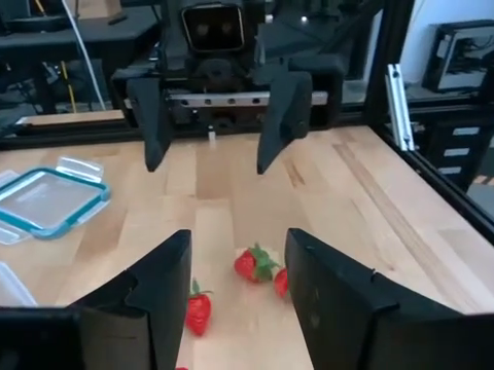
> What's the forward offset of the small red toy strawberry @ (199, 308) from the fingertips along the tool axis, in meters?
~0.143 m
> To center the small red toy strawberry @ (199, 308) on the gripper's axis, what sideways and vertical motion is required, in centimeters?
Left by 1.8 cm and down by 14.4 cm
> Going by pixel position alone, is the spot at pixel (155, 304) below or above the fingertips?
Below
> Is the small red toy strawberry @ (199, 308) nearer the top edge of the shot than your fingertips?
No
